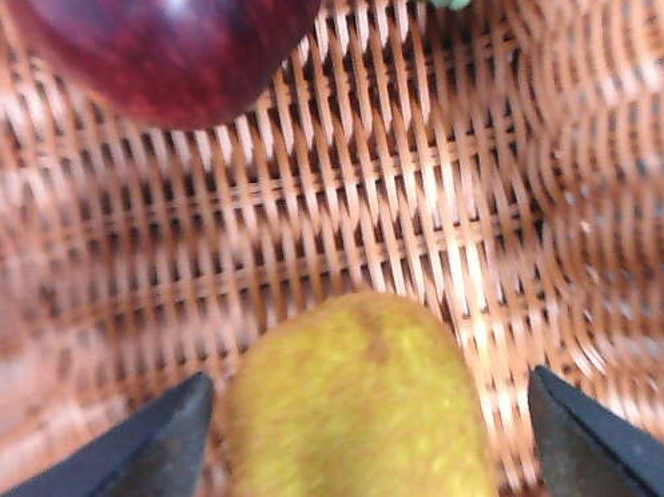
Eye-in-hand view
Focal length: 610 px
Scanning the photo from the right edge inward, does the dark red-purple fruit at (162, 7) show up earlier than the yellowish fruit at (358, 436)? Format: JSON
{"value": "no"}
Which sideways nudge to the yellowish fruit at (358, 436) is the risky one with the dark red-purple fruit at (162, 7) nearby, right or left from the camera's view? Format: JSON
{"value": "left"}
